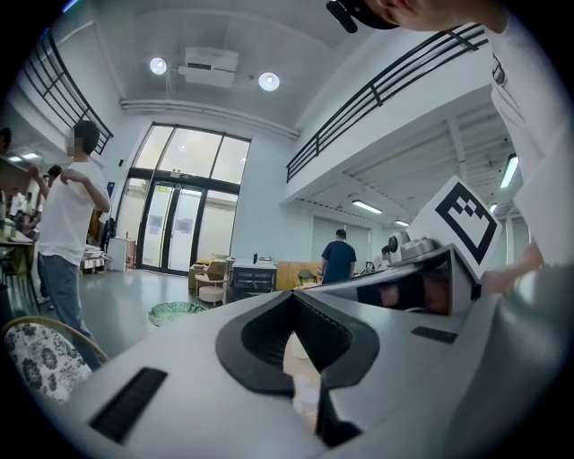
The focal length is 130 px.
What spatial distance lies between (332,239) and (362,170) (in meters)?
2.959

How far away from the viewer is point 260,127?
3.701 metres

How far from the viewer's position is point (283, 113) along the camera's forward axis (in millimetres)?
3366

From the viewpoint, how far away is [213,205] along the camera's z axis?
346.7 centimetres

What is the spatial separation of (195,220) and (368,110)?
4.348 meters

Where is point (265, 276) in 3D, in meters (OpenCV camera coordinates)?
(-0.496, 1.072, 2.787)

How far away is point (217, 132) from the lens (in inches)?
140.98

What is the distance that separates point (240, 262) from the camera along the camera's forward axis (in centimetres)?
242.7

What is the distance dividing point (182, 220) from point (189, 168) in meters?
1.514

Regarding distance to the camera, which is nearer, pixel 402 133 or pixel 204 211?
pixel 402 133

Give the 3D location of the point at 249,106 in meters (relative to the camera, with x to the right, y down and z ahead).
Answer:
(-1.167, -3.589, 3.164)

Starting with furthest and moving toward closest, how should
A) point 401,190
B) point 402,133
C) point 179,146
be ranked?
1. point 179,146
2. point 401,190
3. point 402,133

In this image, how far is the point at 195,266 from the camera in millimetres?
2369

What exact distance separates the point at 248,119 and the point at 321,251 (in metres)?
4.831

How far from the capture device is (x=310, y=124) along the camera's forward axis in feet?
11.175

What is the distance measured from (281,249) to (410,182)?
3.626m

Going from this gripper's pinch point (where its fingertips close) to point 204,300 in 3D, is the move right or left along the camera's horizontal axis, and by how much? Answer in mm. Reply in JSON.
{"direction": "left", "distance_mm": 1446}

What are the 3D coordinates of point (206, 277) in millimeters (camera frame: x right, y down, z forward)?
(-1619, 1002, 2342)

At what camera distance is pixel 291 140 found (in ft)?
14.067

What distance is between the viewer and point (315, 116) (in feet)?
10.586

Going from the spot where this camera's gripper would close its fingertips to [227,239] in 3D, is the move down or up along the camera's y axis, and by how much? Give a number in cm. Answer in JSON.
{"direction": "down", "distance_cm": 30.9}

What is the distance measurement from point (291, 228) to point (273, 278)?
1.859m

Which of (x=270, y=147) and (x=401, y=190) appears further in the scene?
(x=270, y=147)

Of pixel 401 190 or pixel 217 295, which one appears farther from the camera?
pixel 401 190

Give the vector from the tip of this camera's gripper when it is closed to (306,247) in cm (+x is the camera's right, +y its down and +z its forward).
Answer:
(53.6, 61.9, 413.1)

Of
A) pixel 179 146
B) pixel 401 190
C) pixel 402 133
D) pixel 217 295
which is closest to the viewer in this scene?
pixel 402 133

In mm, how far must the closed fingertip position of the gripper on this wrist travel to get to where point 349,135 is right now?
2294
